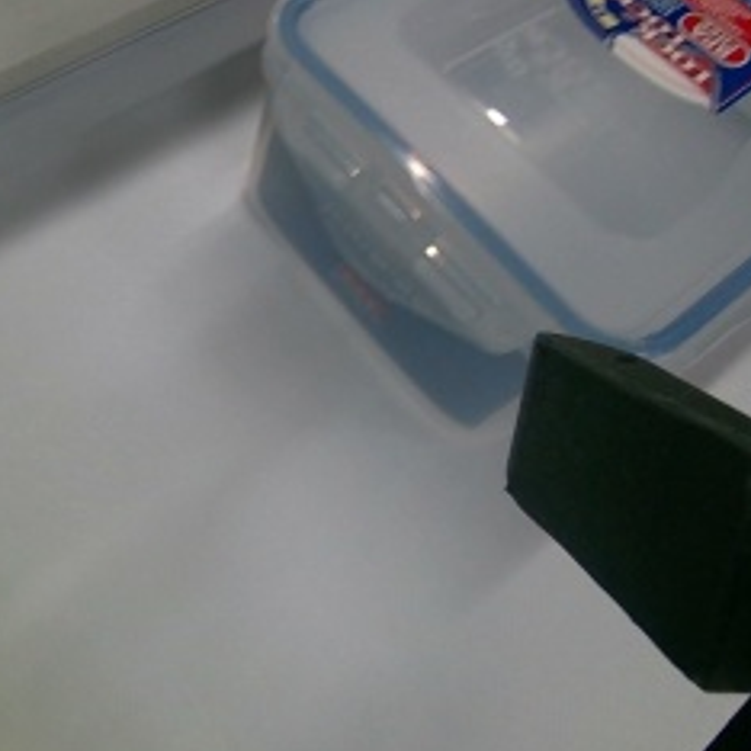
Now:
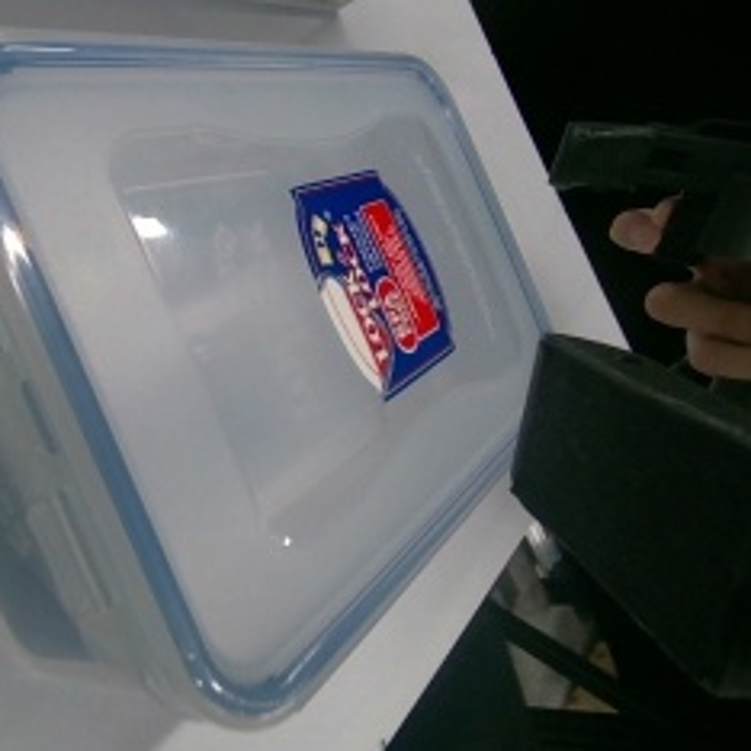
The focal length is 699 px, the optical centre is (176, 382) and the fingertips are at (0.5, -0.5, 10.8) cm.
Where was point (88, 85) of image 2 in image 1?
out of view
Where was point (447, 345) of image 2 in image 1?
out of view
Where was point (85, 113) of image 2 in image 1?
[372, 6]
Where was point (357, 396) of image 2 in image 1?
[685, 118]
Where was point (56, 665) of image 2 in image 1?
[483, 425]
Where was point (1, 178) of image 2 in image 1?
[330, 70]
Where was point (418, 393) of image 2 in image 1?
out of view
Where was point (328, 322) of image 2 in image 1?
[629, 70]
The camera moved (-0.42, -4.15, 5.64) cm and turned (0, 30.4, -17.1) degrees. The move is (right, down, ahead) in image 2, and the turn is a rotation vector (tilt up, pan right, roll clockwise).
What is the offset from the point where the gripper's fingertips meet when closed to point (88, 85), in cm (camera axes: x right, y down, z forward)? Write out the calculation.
In image 1: out of view, so can't triangulate
Depth by eye ≈ 12.3 cm
Right of the camera = (x - centre x) × depth / focal length = (88 - 176) × 12.3 / 699 = -1.5 cm
Down from the camera = (y - centre y) × depth / focal length = (85 - 382) × 12.3 / 699 = -5.2 cm
From the fingertips = (right, down, depth) - fingertips = (-1.5, -5.2, 12.3) - (0.5, -0.5, 10.8) = (-2.0, -4.7, 1.5) cm
Between the fingers? no
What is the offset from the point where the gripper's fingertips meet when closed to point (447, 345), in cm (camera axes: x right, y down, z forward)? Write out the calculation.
In image 1: out of view, so can't triangulate
Depth by eye ≈ 18.0 cm
Right of the camera = (x - centre x) × depth / focal length = (447 - 176) × 18.0 / 699 = 7.0 cm
Down from the camera = (y - centre y) × depth / focal length = (345 - 382) × 18.0 / 699 = -1.0 cm
From the fingertips = (right, down, depth) - fingertips = (7.0, -1.0, 18.0) - (0.5, -0.5, 10.8) = (6.5, -0.5, 7.2) cm
Between the fingers? no
